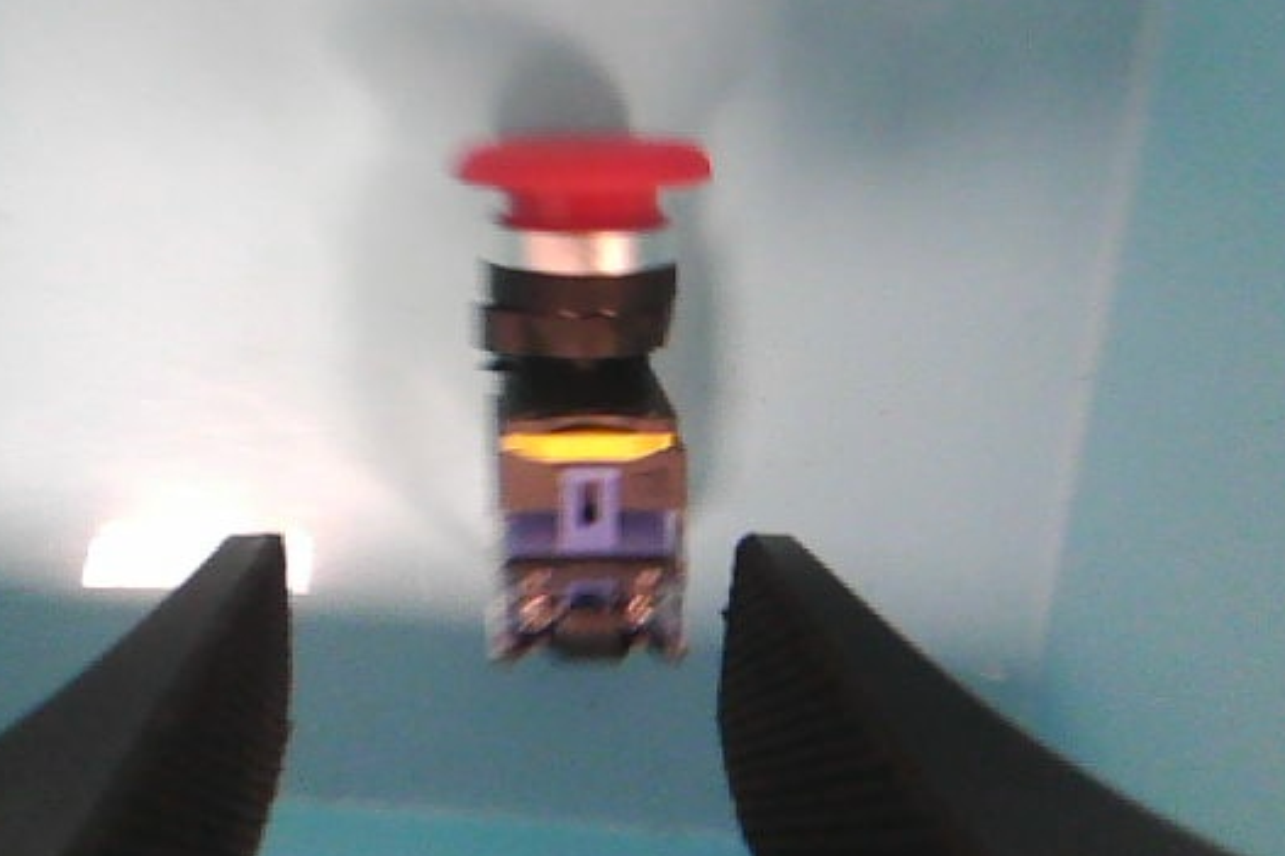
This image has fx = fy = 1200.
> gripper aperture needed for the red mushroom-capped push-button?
0.014 meters
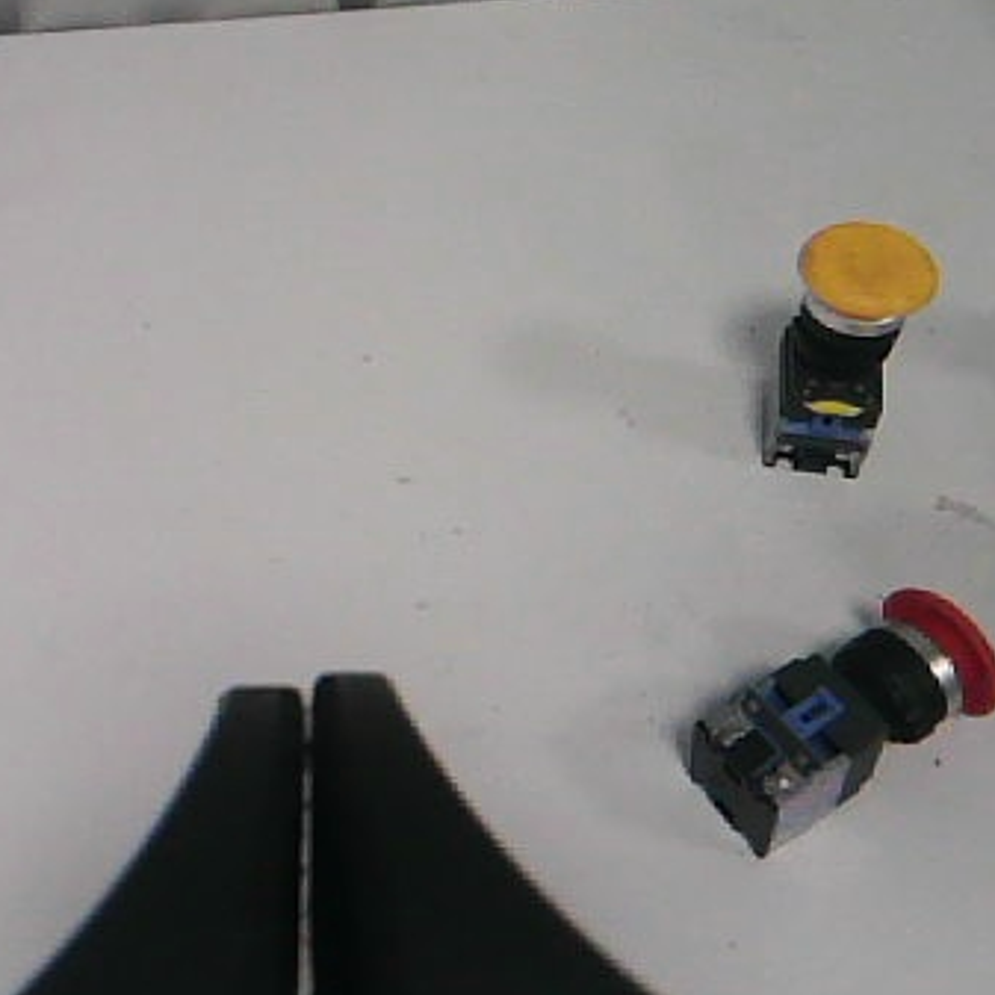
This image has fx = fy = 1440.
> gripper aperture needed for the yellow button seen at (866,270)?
0.038 meters
